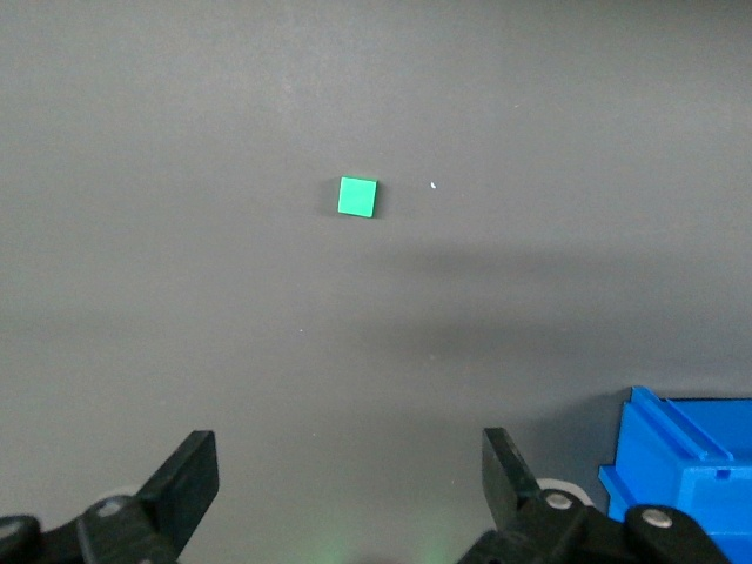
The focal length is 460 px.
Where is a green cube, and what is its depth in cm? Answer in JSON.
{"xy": [357, 196], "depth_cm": 47.0}
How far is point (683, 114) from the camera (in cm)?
46.1
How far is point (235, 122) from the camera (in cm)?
47.3
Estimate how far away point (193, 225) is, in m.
0.504
